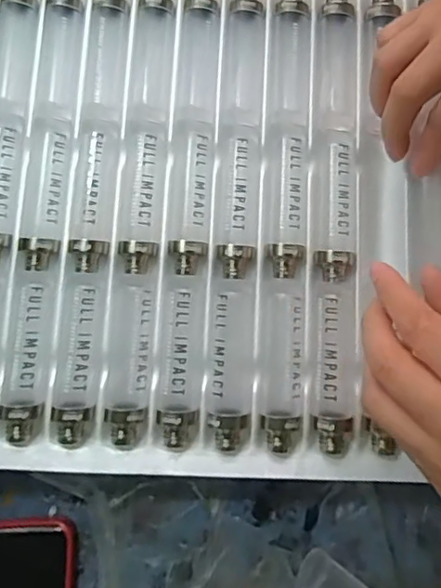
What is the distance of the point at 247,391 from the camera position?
315 millimetres

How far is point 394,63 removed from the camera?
25.2 cm

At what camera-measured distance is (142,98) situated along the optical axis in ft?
1.006

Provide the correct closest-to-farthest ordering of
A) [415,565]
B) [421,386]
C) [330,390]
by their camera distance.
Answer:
[421,386], [330,390], [415,565]

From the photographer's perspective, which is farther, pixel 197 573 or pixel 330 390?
pixel 197 573

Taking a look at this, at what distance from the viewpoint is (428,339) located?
22.9cm

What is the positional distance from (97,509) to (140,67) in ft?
0.821

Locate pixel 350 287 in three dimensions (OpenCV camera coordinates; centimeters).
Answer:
(7.2, -0.6, 30.9)

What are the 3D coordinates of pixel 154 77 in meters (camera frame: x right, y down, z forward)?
(-0.039, -0.128, 0.310)

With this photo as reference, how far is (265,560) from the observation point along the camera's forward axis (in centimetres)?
34.4

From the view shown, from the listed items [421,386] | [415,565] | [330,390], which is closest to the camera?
[421,386]

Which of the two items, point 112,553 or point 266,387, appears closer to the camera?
point 266,387

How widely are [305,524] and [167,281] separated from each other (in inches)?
6.10

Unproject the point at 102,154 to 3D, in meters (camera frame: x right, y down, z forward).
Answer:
(-0.065, -0.080, 0.307)

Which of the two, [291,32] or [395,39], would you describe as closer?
[395,39]

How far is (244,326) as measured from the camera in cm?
31.1

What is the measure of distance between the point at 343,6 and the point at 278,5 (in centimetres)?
3.8

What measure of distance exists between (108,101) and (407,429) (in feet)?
0.743

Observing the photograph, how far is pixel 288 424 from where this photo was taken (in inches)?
11.99

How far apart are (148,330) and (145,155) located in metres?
0.094

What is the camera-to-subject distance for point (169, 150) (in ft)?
1.021

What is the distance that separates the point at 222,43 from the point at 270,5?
0.120ft

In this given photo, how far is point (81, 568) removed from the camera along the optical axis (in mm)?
354
